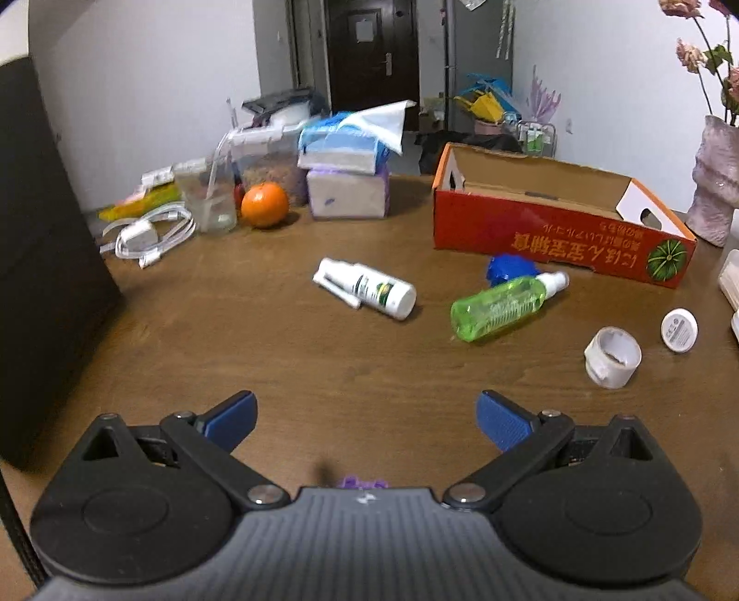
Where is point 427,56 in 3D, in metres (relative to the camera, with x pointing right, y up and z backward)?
(0.772, 3.267, -3.570)

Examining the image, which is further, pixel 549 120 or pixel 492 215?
pixel 549 120

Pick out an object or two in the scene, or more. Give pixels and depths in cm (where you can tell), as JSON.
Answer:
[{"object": "black block", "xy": [41, 258]}, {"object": "white round lid", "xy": [679, 331]}, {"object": "white spray bottle", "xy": [364, 288], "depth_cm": 29.2}, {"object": "white cable", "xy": [148, 236]}, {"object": "blue cap", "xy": [510, 267], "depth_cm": 31.3}, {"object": "glass", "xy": [208, 198]}]

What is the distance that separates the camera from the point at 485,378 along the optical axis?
23.9cm

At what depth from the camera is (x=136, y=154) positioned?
2464mm

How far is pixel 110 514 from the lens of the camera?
41 millimetres

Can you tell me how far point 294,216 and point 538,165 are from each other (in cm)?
39.3

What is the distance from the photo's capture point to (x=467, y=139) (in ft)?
4.651

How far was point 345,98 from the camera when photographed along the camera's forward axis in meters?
4.048

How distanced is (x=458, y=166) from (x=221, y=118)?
2566 mm

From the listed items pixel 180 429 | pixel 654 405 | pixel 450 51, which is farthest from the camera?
pixel 450 51

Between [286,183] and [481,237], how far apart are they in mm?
287

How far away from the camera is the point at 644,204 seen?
1.268 feet

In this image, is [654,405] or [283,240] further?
[283,240]

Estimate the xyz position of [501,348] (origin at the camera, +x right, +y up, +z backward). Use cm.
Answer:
(10.7, -3.2, -26.0)

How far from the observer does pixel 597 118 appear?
1175 millimetres

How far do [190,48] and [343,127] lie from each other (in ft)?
9.003

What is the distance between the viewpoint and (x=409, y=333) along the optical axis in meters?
0.280
